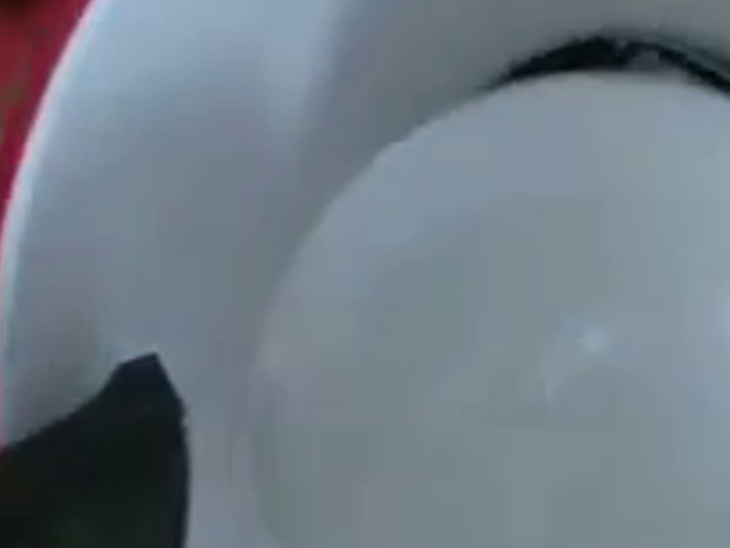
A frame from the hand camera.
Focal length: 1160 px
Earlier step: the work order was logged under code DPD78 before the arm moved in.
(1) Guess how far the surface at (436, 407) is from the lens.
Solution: Roughly 8.8 cm
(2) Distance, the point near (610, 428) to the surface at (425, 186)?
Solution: Roughly 2.3 cm
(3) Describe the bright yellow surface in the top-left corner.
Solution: It's red, not yellow, and blurry.
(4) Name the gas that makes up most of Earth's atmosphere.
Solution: Nitrogen
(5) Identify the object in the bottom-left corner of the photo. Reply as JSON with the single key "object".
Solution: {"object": "gripper finger"}
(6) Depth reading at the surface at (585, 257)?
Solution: Roughly 8.4 cm
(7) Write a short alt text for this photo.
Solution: Close-up of a smooth, pale rounded object
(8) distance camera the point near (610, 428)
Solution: Roughly 8.5 cm
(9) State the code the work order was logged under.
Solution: DPD78
